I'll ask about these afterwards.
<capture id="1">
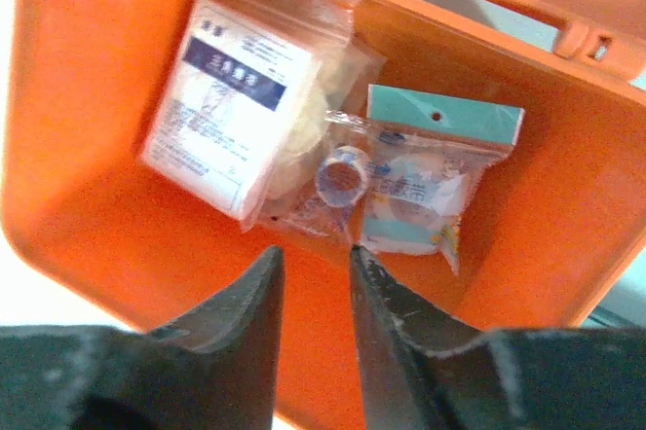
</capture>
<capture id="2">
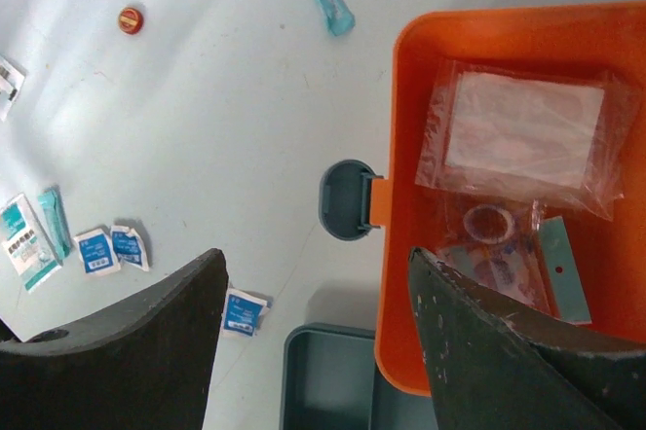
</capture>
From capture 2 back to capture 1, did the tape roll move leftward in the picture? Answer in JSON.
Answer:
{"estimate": "yes"}
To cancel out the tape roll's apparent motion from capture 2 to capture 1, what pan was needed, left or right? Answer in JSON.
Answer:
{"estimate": "left"}
